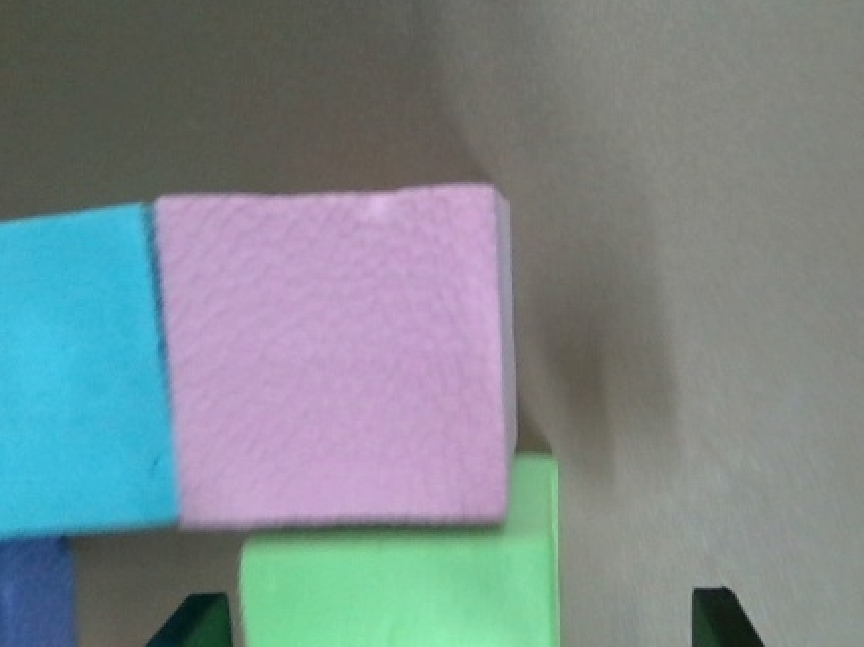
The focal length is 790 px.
<question>In the wrist cam view, is the blue block near <13, 350> up or down from where the gripper points, and by how much in mm? Leave out the unit. Use signs: + is up.</question>
<answer>55</answer>
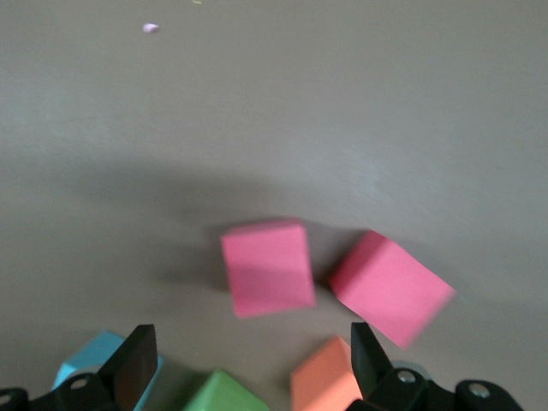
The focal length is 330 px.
<question>In the wrist cam view, is the blue block up or down from where the gripper points, and by how much in mm? Leave out the unit. Count up as positive.</question>
<answer>-76</answer>
